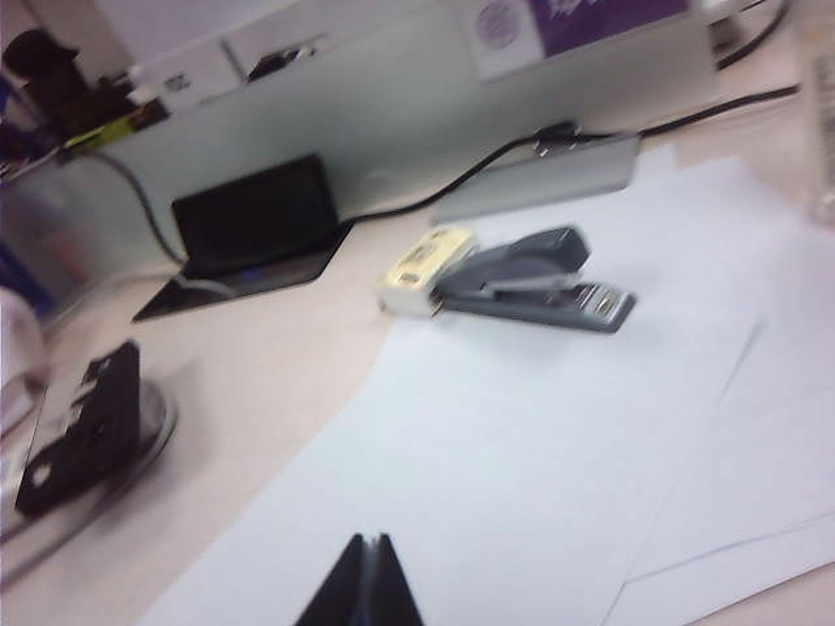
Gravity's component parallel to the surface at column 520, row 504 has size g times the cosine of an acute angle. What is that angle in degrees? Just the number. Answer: 90
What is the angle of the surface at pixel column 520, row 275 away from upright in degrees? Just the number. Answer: 5
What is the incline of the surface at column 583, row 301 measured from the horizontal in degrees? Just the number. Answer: 9
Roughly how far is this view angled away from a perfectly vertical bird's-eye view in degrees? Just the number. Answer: 60
